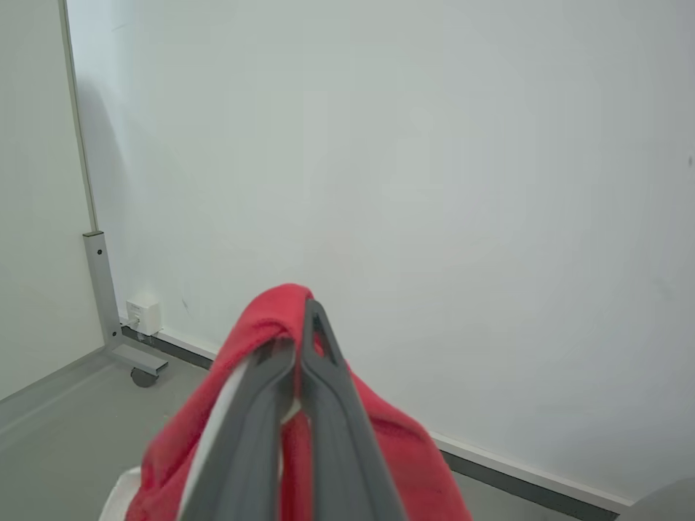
distance from camera to pixel [231, 312]: 32 inches.
depth of pixel [9, 487]: 20 inches.
distance from camera to pixel [209, 302]: 33 inches.
